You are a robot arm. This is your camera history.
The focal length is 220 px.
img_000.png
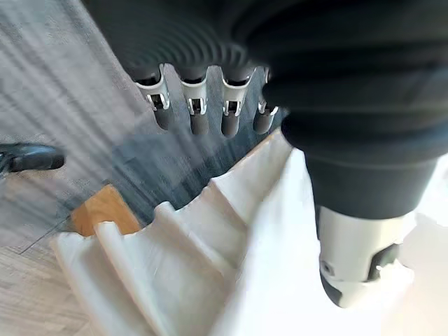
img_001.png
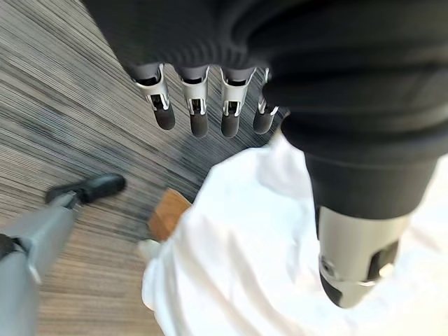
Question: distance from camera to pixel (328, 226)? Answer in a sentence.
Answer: It's roughly 7.3 centimetres from the lens.

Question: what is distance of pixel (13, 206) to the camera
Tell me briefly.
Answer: Roughly 50.0 centimetres.

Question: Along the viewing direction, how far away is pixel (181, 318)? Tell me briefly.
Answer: 32.1 centimetres, roughly.

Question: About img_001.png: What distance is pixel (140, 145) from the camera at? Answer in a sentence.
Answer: The depth is 58.8 centimetres.

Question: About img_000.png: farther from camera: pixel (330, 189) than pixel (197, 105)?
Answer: No.

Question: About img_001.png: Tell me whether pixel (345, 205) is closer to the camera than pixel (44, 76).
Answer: Yes.

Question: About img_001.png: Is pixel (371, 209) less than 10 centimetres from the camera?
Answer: Yes.

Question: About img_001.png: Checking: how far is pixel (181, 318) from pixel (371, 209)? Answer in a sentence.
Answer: My estimate is 34.3 centimetres.

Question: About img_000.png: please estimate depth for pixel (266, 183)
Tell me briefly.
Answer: 44.5 centimetres, roughly.

